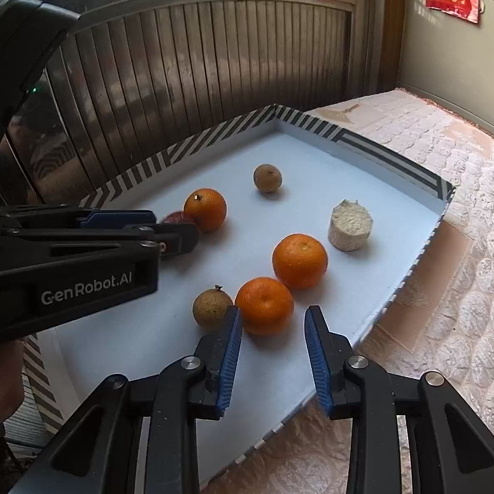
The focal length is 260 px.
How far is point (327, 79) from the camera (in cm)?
49.9
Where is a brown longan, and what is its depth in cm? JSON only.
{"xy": [211, 307], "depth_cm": 13.4}
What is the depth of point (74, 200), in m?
0.277
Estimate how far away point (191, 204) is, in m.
0.174
